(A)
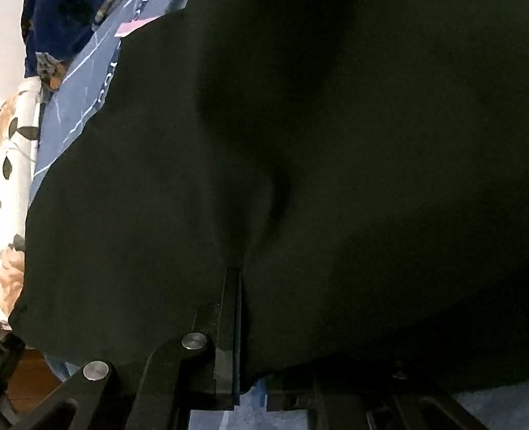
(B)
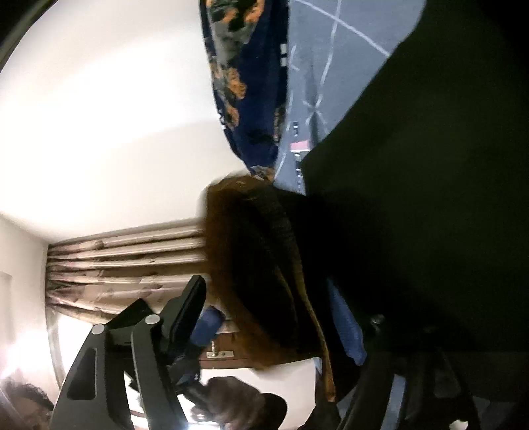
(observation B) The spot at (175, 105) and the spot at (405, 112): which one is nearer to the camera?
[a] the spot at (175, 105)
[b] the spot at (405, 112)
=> b
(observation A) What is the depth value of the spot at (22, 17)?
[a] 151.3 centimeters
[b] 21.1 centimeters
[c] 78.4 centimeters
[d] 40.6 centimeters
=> d
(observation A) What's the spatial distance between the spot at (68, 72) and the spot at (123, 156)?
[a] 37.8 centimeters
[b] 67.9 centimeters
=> a
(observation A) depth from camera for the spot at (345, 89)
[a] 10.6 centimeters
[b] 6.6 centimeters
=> a
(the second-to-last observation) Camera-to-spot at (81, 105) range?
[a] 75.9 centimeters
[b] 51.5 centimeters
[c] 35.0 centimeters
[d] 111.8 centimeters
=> c
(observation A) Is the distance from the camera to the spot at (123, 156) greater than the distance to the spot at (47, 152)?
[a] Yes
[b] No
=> b
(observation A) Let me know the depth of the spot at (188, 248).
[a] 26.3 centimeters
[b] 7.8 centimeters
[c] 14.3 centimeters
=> c
